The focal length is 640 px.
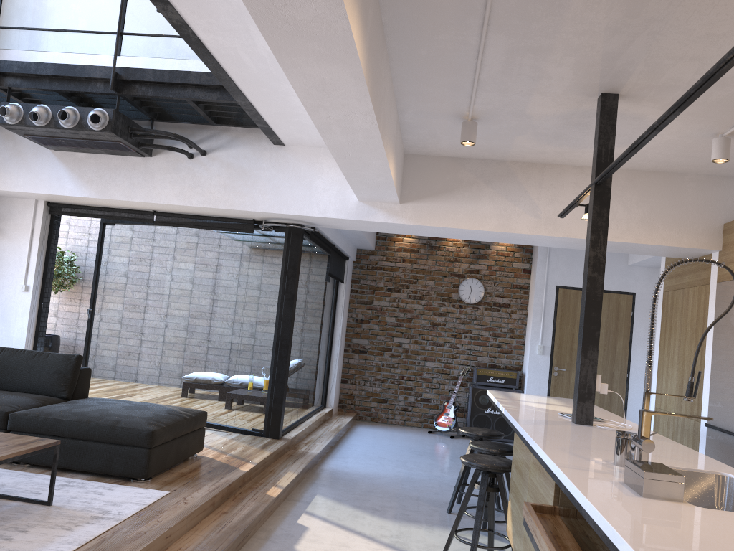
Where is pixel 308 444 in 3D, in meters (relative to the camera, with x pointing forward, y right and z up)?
(6.40, -0.59, -1.60)

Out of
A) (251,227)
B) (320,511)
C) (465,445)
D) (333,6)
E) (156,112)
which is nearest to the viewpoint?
(333,6)

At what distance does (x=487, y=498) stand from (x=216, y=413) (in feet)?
11.0

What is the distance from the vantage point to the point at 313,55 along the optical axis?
8.53 feet

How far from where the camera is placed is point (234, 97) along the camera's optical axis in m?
4.51

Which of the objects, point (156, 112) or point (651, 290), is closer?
point (156, 112)

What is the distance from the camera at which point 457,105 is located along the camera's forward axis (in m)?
4.23

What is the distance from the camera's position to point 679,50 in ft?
10.4

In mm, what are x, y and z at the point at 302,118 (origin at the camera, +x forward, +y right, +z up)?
(4855, -490, 1271)

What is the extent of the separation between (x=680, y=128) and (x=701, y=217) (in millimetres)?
1292

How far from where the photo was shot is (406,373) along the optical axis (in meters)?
8.95

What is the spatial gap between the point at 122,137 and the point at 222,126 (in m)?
0.89

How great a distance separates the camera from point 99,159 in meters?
5.83

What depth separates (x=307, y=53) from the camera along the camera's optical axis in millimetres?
2585

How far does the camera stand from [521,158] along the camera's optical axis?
531 centimetres

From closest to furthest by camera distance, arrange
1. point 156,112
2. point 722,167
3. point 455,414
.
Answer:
1. point 722,167
2. point 156,112
3. point 455,414

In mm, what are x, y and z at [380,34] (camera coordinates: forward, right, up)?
(3178, 70, 1251)

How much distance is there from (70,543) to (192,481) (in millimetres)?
1317

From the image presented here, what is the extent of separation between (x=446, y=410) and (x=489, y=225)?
12.5ft

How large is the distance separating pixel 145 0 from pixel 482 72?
9.88ft

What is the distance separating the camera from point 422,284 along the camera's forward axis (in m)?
9.02

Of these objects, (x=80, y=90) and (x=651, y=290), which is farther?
(x=651, y=290)

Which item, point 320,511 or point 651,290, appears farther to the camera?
point 651,290
